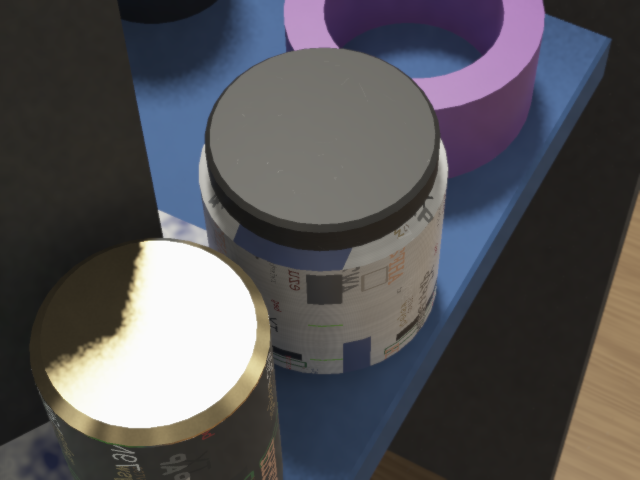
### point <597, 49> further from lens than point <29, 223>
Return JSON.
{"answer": true}

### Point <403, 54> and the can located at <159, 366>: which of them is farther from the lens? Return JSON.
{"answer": "point <403, 54>"}

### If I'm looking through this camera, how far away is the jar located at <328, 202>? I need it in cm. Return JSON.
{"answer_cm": 45.9}

